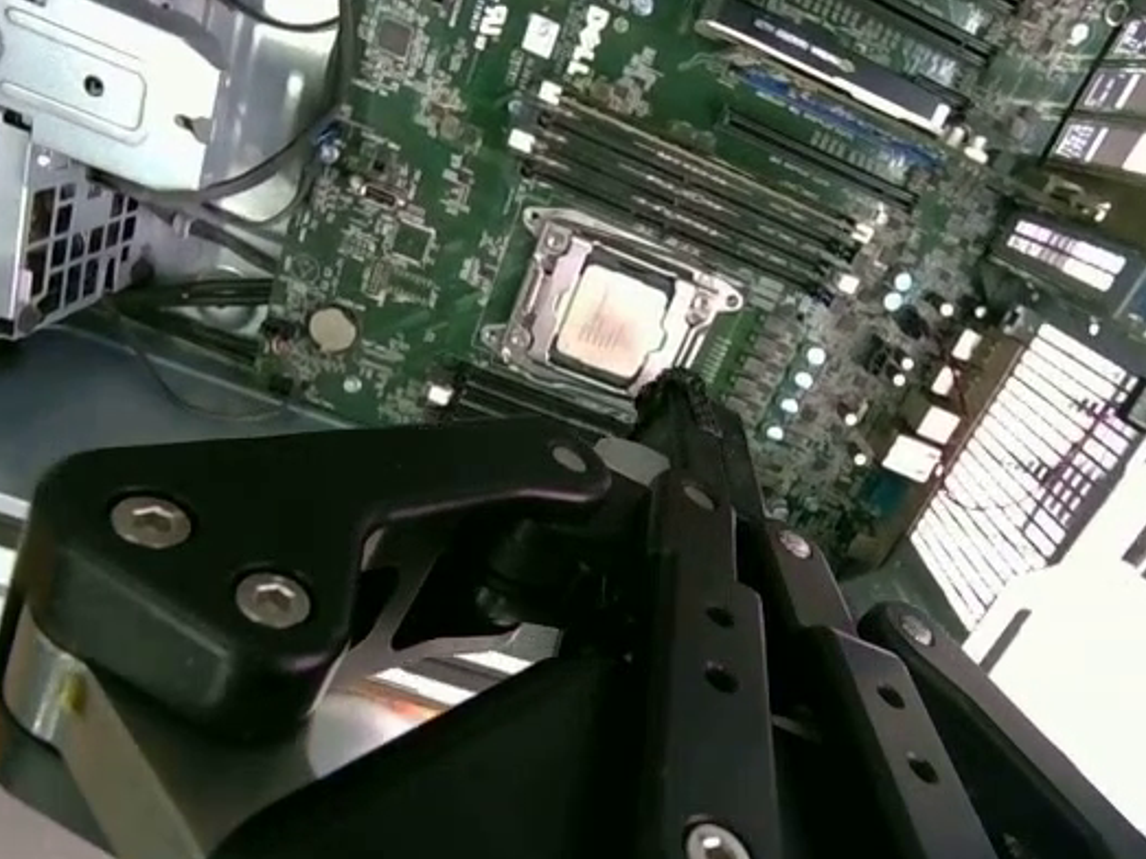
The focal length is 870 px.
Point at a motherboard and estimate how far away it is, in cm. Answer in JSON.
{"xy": [597, 182], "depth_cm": 36.4}
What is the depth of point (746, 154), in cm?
36.2
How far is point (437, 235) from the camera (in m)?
0.38
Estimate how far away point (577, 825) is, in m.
0.07
